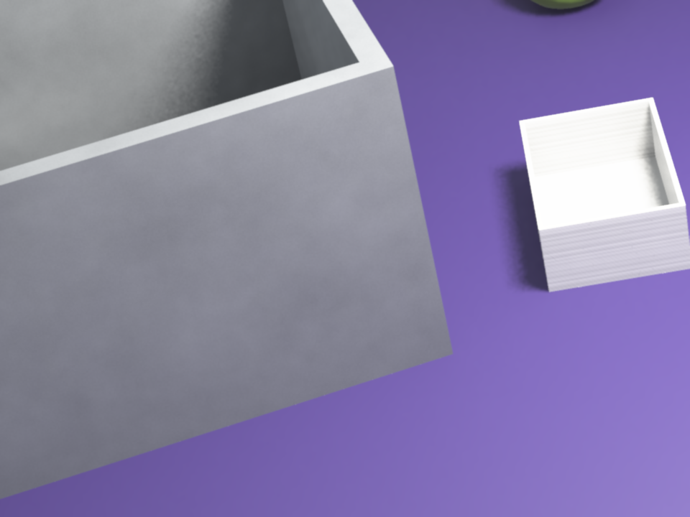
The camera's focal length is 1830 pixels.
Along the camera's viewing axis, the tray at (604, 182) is 102.5 cm out.
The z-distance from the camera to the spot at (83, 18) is 105.3 cm.
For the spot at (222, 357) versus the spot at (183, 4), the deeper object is the spot at (183, 4).
